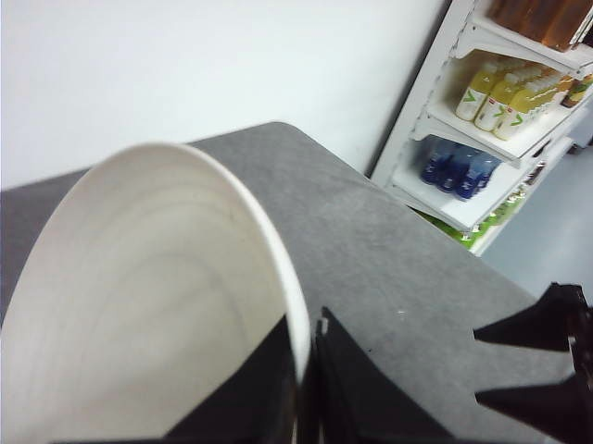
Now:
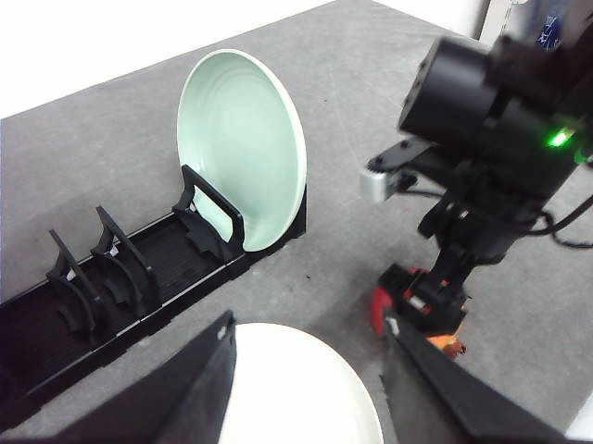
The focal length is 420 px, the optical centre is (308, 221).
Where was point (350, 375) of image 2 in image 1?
out of view
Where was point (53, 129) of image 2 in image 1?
out of view
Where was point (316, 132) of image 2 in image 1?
hidden
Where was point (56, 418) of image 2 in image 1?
out of view
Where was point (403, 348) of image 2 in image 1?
on the gripper
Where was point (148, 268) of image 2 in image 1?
out of view
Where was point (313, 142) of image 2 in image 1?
hidden
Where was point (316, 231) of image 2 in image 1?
hidden
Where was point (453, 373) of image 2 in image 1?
on the gripper
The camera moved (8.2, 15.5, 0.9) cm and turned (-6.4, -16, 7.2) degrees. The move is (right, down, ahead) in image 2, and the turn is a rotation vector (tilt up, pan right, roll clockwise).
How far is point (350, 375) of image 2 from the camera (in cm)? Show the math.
Same point in image 1: out of view, so can't triangulate
Depth ≈ 35.8 cm
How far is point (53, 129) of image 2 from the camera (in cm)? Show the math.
Same point in image 1: out of view, so can't triangulate
Depth ≈ 62.0 cm
